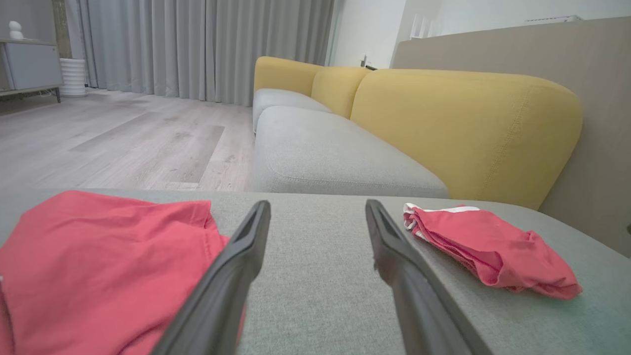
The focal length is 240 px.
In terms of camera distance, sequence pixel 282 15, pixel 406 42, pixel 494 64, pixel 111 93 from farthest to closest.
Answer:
1. pixel 282 15
2. pixel 111 93
3. pixel 406 42
4. pixel 494 64

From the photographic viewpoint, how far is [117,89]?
2.97 metres

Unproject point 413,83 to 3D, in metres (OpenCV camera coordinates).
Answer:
(0.424, -0.406, 1.060)

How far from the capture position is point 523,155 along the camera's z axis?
65.5 centimetres

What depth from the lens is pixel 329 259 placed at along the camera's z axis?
25.8 centimetres

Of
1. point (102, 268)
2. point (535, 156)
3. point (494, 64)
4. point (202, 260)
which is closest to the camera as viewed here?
point (102, 268)

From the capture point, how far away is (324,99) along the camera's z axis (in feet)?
7.10

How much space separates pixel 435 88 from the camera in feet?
3.04

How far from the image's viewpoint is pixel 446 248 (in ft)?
0.89

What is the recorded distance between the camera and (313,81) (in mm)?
2639

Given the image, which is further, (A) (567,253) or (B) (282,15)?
(B) (282,15)

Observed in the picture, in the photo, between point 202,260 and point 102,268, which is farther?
point 202,260

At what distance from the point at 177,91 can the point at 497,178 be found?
3.55 metres

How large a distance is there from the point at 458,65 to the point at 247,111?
242.9 cm

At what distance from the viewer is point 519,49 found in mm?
916

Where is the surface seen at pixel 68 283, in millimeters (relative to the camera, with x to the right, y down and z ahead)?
(-155, 66, 143)

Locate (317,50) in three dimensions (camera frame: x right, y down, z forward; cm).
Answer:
(3.1, -173.2, 336.9)

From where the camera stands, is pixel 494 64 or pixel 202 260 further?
pixel 494 64

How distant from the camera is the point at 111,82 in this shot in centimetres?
291.8

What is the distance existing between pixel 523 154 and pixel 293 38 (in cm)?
324.6

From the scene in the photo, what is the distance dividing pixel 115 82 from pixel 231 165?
105.96 inches

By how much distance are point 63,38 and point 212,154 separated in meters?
2.14

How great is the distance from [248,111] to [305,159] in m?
2.59
